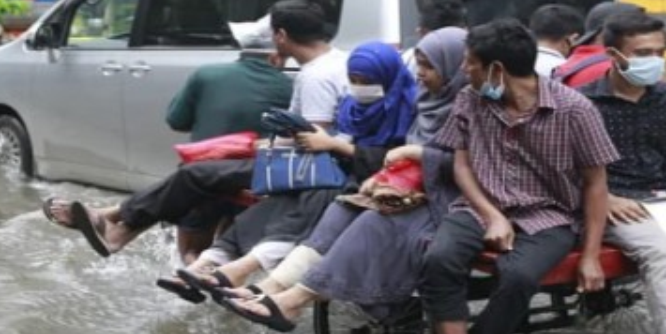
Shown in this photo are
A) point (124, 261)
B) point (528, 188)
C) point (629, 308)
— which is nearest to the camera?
point (528, 188)

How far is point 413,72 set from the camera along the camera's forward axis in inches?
273

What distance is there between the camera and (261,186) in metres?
6.80

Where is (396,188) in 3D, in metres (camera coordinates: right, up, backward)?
(0.26, -0.09, -6.08)

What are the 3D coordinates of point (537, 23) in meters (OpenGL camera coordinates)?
(0.98, 0.69, -7.29)

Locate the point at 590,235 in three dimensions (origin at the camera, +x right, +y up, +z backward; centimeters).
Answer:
(99, -26, -583)

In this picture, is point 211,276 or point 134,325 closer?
point 211,276

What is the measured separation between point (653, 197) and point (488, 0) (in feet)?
7.82

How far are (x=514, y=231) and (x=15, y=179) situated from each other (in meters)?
6.26

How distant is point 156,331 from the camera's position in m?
7.48

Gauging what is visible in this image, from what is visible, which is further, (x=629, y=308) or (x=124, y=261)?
(x=124, y=261)

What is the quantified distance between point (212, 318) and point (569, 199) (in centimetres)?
244

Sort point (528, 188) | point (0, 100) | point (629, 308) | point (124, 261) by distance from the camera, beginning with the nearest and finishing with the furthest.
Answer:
point (528, 188) < point (629, 308) < point (124, 261) < point (0, 100)

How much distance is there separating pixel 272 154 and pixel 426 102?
79cm

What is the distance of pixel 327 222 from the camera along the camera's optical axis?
250 inches

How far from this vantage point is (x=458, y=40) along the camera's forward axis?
6.45 metres

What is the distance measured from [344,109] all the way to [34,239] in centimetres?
356

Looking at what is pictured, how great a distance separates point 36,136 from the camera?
1097 cm

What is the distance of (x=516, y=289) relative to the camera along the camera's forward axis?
18.7ft

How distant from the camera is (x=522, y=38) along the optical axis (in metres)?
5.78

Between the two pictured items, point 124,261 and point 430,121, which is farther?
point 124,261

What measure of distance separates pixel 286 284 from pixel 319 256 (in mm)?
182

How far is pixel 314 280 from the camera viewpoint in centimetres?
603
